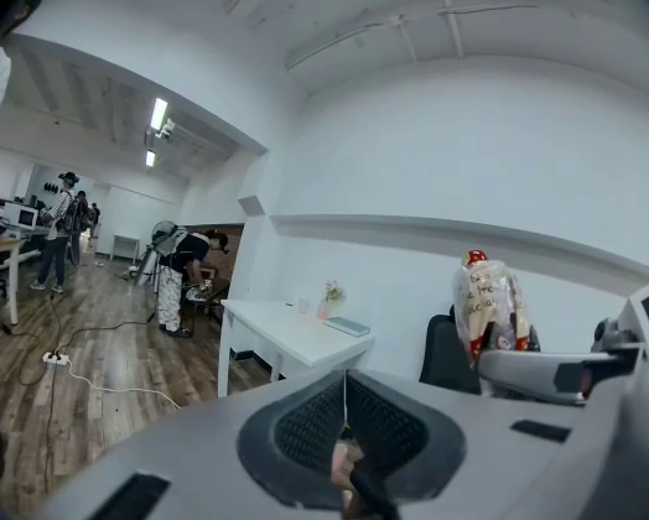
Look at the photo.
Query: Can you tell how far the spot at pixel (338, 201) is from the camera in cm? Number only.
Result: 127.4
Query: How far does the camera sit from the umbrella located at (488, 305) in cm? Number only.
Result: 12.3
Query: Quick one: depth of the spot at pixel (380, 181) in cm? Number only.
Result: 110.4
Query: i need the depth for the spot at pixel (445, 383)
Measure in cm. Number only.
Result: 66.7
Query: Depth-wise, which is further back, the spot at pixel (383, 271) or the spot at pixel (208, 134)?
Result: spot at pixel (208, 134)
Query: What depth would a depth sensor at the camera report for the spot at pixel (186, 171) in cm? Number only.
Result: 470.3
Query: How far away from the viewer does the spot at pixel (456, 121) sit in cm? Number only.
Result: 86.5
